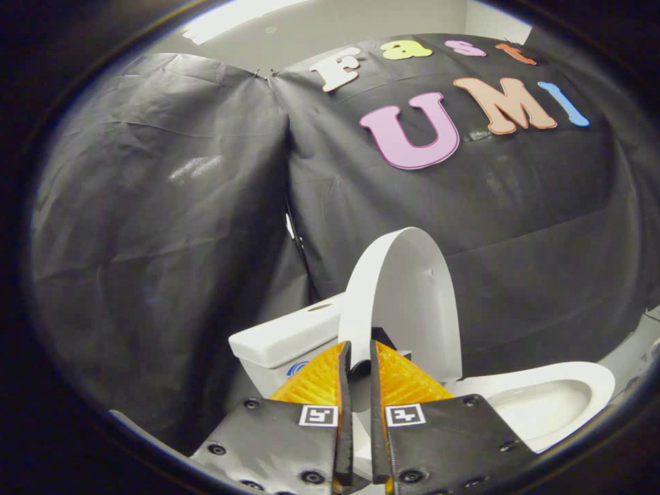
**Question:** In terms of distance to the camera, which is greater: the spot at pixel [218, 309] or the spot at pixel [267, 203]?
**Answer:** the spot at pixel [267, 203]

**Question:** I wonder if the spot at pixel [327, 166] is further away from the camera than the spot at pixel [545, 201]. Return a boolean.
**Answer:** true

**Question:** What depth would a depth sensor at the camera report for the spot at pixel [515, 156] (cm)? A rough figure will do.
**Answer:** 45 cm

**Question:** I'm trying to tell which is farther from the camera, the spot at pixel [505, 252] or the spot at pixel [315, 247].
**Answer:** the spot at pixel [315, 247]

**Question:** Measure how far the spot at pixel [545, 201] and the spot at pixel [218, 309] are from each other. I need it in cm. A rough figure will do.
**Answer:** 93 cm

